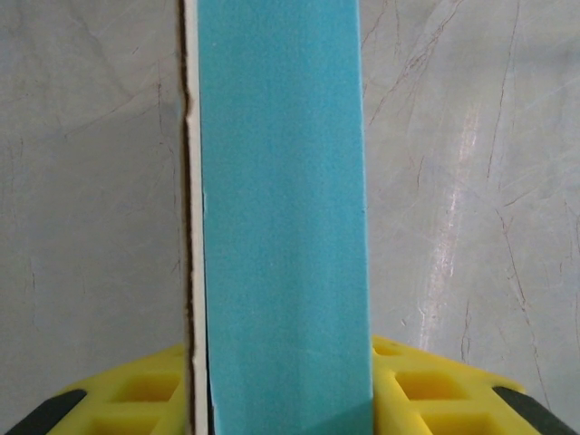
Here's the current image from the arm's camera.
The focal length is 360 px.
Need depth of the surface at [49, 119] from the camera.

0.192m

Need depth of the box at [282, 208] from the camera.

0.059m

Need depth of the surface at [273, 111] from the camera.

0.059m

